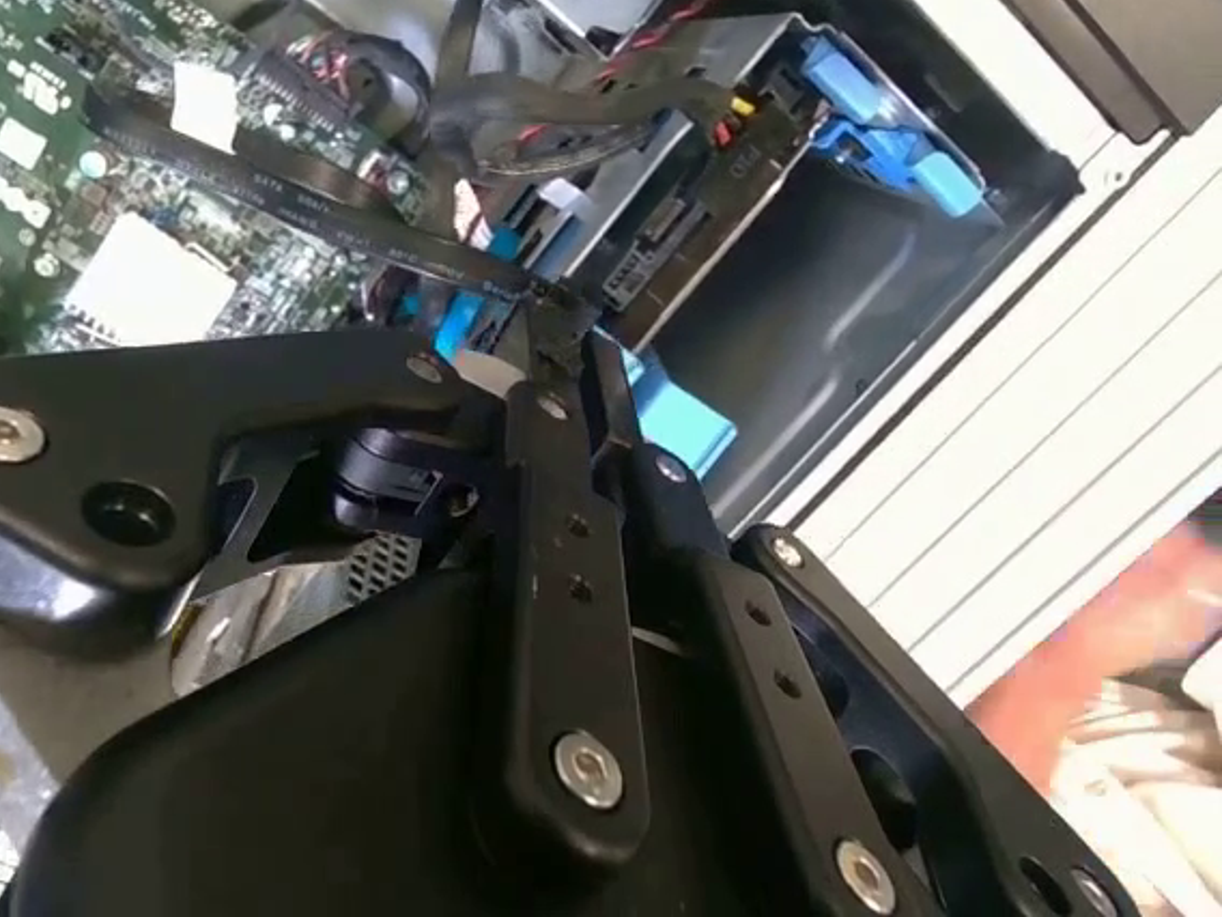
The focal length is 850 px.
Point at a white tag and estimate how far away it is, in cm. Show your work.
Location: (205, 93)
Edges: (174, 104), (238, 110)
Size in the image = √((238 − 174)² + (110 − 104)²) = 64 px
Actual size ≈ 2.1 cm
Distance = focal length × actual size ÷ size in the image = 850 × 2.1 ÷ 64 = 27.9 cm
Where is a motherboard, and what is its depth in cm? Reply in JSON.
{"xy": [1, 227], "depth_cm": 29.3}
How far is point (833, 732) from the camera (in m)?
0.08
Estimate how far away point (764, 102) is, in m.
0.17
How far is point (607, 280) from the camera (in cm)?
18.6
